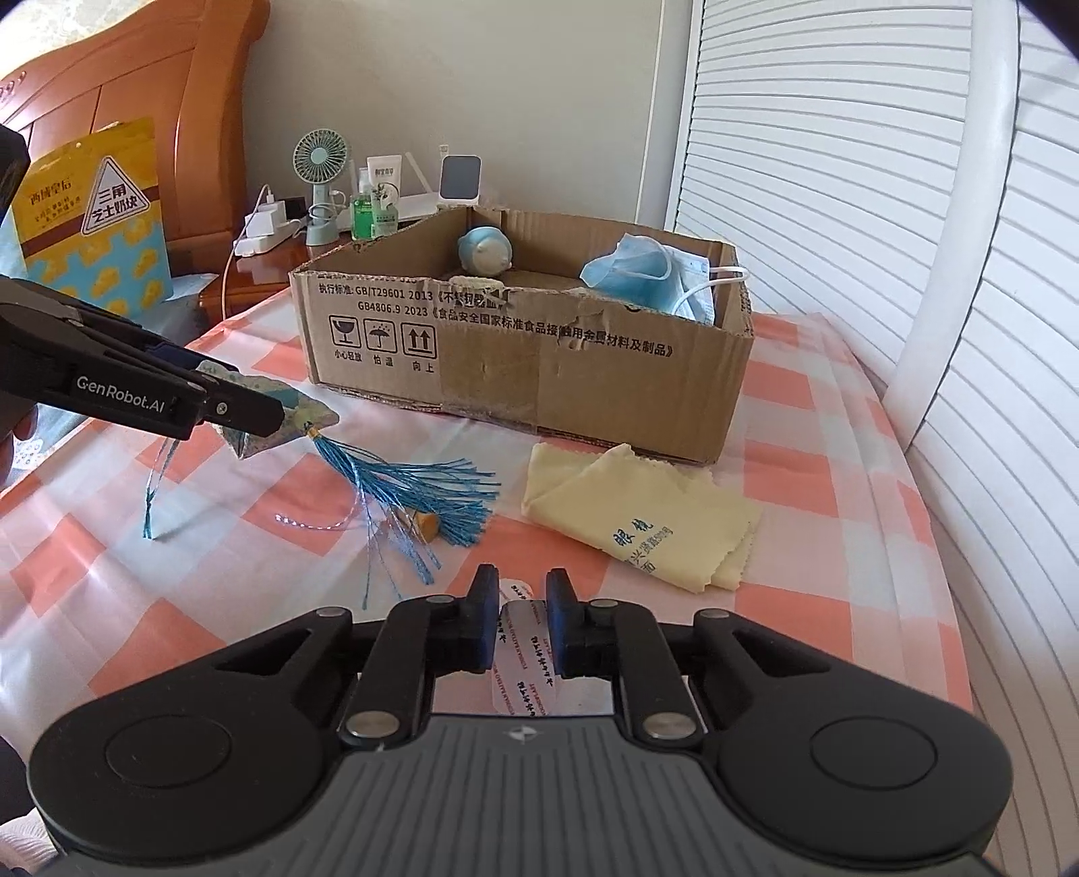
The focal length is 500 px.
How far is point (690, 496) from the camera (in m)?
0.235
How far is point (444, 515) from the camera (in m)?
0.222
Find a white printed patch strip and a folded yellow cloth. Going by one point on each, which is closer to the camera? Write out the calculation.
White printed patch strip: at (523, 665), depth ≈ 12.4 cm
Folded yellow cloth: at (641, 517), depth ≈ 21.7 cm
Comparison: 12.4 < 21.7
Closer: white printed patch strip
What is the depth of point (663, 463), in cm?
24.9
